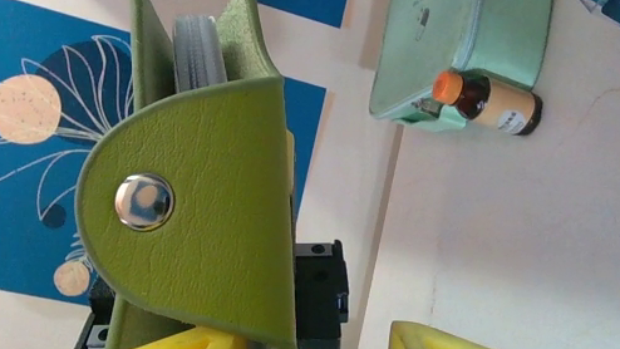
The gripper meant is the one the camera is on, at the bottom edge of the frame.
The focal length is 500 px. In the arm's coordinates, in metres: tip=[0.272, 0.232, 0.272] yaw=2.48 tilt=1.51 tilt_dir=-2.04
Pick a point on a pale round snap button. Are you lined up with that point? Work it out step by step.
Pale round snap button: at (143, 202)
Going straight down, the gripper lands at: (317, 343)
Error right in the picture ≈ 0.019 m, after correcting for the viewing angle (in raw pixels, the point is left of the landing spot)
Error up in the picture ≈ 0.007 m
Picture right, in the arm's axes = (cos(yaw), sin(yaw)) = (cos(2.48), sin(2.48)) = (-0.789, 0.614)
Picture up, in the arm's axes = (-sin(yaw), cos(yaw)) = (-0.614, -0.789)
Move = error right × picture right + error up × picture up = 0.019 × (-0.789, 0.614) + 0.007 × (-0.614, -0.789) = (-0.019, 0.006) m
Goal = tip + move = (0.272, 0.232) + (-0.019, 0.006) = (0.253, 0.238) m
Distance to move = √((-0.019)² + 0.006²) = 0.01992 m
Lined up (within 0.02 m)? 0.01992 < 0.02, so yes
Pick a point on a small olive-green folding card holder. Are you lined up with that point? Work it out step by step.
Small olive-green folding card holder: at (206, 205)
Going straight down, the gripper lands at: (317, 343)
Error right in the picture ≈ 0.020 m, after correcting for the viewing angle (in raw pixels, the point is left of the landing spot)
Error up in the picture ≈ 0.008 m
Picture right, in the arm's axes = (cos(yaw), sin(yaw)) = (cos(2.48), sin(2.48)) = (-0.789, 0.614)
Picture up, in the arm's axes = (-sin(yaw), cos(yaw)) = (-0.614, -0.789)
Move = error right × picture right + error up × picture up = 0.020 × (-0.789, 0.614) + 0.008 × (-0.614, -0.789) = (-0.021, 0.006) m
Goal = tip + move = (0.272, 0.232) + (-0.021, 0.006) = (0.251, 0.238) m
Distance to move = √((-0.021)² + 0.006²) = 0.022 m
Lined up (within 0.02 m)? 0.022 ≥ 0.02, so no
